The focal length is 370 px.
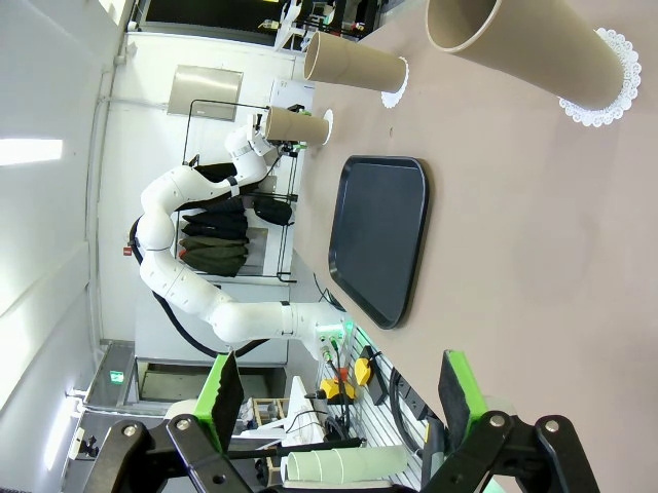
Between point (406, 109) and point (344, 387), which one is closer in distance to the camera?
point (406, 109)

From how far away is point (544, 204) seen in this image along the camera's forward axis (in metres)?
0.31

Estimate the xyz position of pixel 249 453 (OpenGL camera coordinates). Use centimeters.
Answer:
(-17.0, -40.7, -69.4)

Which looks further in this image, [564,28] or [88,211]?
[88,211]

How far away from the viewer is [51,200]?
255.0 centimetres

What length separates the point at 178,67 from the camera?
3.63 metres

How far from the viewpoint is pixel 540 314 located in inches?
12.00

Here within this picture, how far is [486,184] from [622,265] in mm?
191

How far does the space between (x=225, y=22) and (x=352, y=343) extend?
13.964ft

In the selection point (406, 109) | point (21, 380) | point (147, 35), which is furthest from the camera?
point (147, 35)

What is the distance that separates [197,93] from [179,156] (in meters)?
0.76

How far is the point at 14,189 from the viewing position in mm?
1865

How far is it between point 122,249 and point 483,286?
4546 millimetres

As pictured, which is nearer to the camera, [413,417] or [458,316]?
[458,316]

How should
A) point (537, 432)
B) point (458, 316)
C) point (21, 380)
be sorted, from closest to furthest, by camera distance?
point (537, 432)
point (458, 316)
point (21, 380)

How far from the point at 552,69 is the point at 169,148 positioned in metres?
4.35

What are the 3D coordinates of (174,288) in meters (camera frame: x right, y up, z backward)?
(-0.402, -0.074, -0.900)

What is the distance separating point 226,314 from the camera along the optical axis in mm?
936

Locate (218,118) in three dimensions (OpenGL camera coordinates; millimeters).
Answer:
(-1288, 1622, -3943)

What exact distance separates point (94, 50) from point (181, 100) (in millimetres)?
1248

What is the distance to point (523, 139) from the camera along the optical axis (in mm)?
330

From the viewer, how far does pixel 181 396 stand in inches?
199.72

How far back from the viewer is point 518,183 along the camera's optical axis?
339 mm
